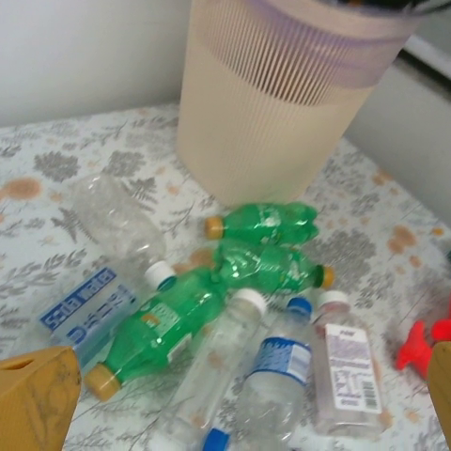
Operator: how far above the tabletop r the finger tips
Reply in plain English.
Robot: To bring its tips level with the tabletop, the hand must descend 297 millimetres.
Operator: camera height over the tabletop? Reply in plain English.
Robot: The lens's height over the tabletop is 384 millimetres.
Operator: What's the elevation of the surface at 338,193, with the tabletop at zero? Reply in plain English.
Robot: Relative to the tabletop, the height of the surface at 338,193 is 0 millimetres.
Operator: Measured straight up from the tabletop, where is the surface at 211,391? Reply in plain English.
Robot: The surface at 211,391 is 50 millimetres above the tabletop.
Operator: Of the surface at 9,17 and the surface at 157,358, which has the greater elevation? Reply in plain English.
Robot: Of the surface at 9,17 and the surface at 157,358, the surface at 9,17 is higher.
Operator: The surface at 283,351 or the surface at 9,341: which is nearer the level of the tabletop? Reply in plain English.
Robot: The one that's lower is the surface at 9,341.
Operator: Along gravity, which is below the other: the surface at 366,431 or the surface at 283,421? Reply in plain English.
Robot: The one that's lower is the surface at 366,431.
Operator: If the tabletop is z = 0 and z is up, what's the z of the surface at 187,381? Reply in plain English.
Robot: Relative to the tabletop, the height of the surface at 187,381 is 55 millimetres.
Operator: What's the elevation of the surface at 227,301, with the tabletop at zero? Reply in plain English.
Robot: The surface at 227,301 is 37 millimetres above the tabletop.
